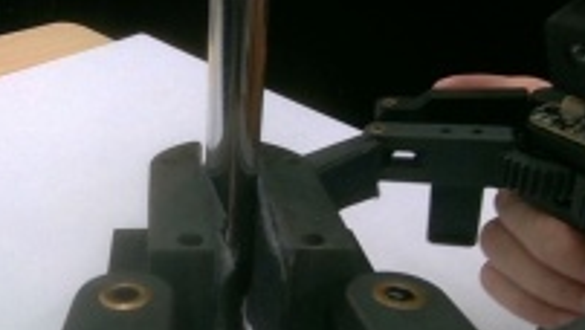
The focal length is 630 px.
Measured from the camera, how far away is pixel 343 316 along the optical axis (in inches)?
2.93

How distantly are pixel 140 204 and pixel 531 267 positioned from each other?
0.745ft

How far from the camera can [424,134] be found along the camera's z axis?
9.05 inches

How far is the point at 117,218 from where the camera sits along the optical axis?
1.198 feet

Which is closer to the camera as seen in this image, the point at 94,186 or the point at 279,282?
the point at 279,282

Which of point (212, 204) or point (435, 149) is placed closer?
point (212, 204)

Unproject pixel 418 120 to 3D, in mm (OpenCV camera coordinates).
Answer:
(45, -17, 245)

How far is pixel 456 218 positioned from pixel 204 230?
18.6cm

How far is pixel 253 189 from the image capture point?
0.309 feet

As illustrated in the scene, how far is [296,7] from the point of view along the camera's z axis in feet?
3.594

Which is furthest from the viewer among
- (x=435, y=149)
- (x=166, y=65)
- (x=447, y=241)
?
(x=166, y=65)

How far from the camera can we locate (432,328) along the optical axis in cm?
6.9

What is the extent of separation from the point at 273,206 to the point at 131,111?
16.48 inches

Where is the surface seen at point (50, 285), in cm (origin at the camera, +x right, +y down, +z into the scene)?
(-12.2, 6.2, 30.4)

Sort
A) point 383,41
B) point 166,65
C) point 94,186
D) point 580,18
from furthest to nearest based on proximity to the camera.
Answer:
point 383,41, point 166,65, point 94,186, point 580,18

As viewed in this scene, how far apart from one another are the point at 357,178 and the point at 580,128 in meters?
0.070

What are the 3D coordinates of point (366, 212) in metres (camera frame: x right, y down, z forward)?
(0.048, 0.033, 0.452)

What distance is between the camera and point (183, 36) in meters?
1.253

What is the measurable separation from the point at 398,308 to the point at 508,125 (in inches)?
7.14

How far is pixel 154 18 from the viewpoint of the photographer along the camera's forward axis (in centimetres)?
127.8

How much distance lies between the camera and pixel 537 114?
8.98 inches
